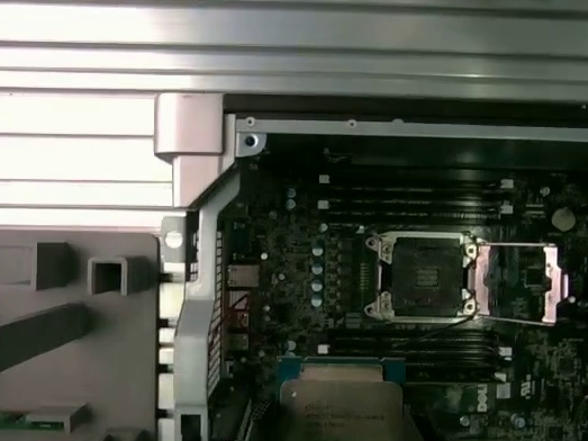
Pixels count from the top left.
Input: Compare the board seen at x=292, y=260 with the cpu seen at x=340, y=434: which one is closer to the camera?
A: the cpu
B: the board
Output: A
Input: Tell me how far into the scene point x=307, y=386 sits, measured from the camera.
A: 30 cm
B: 15 cm
Output: B
Input: Between the board seen at x=292, y=260 and point x=526, y=125, what's the distance?
A: 45 cm
B: 20 cm
C: 14 cm
D: 30 cm
Output: B
Input: Would you say the load plate seen at x=515, y=281 sits under 20 cm away from the camera?
A: Yes
B: No
Output: B
Input: distance from point x=206, y=208 to the socket seen at x=421, y=273?
A: 32 cm
B: 20 cm
C: 8 cm
D: 13 cm
Output: B
